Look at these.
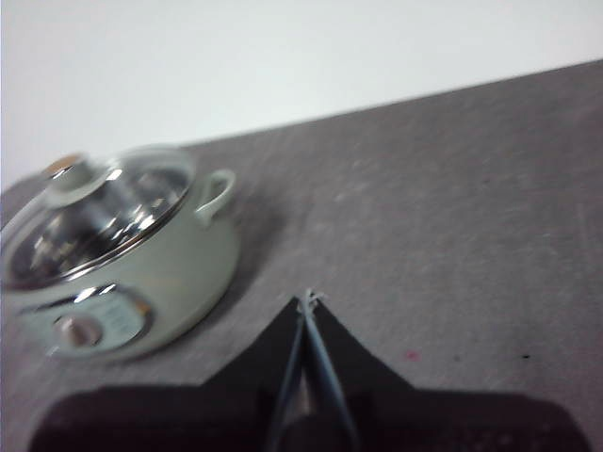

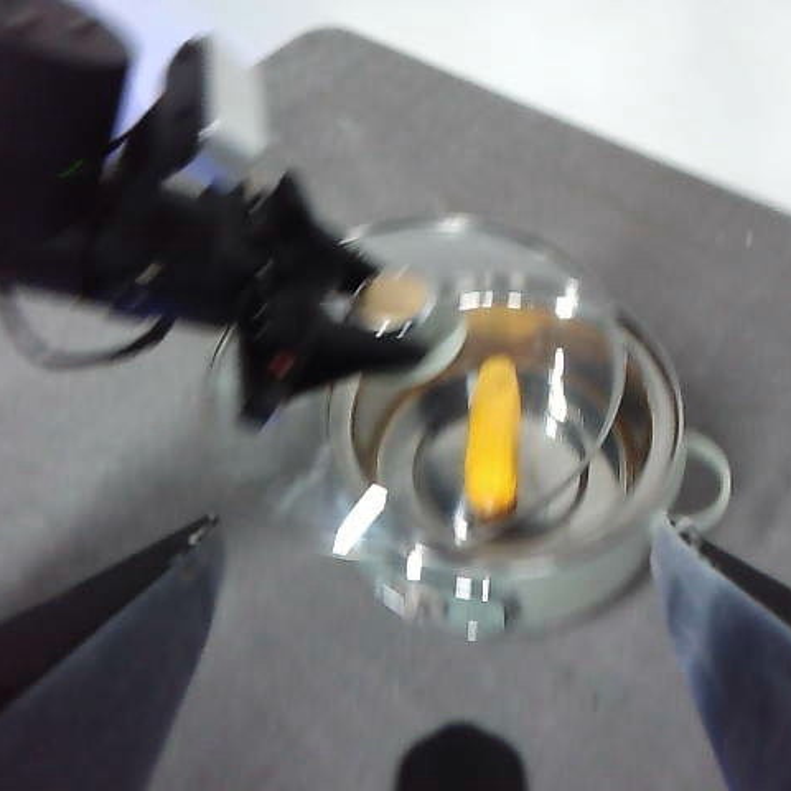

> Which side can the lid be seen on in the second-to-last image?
left
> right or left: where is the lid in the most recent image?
right
